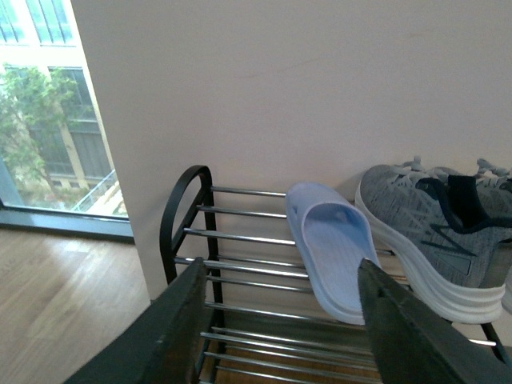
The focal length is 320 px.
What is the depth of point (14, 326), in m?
0.92
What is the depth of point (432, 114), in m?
0.47
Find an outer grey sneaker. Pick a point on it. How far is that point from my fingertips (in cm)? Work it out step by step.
Where the fingertips would meet: at (281, 267), depth ~ 10.0 cm
Outer grey sneaker: at (434, 223), depth ~ 33.6 cm
Ahead = object depth - fingertip depth = 33.6 - 10.0 = 23.6 cm
Right of the fingertips ~ 18.2 cm
Down from the fingertips ~ 0.7 cm
Total distance = sqrt(ahead**2 + right**2 + down**2) = sqrt(23.6**2 + 18.2**2 + 0.7**2) = 29.8 cm
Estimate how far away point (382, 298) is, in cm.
8.2
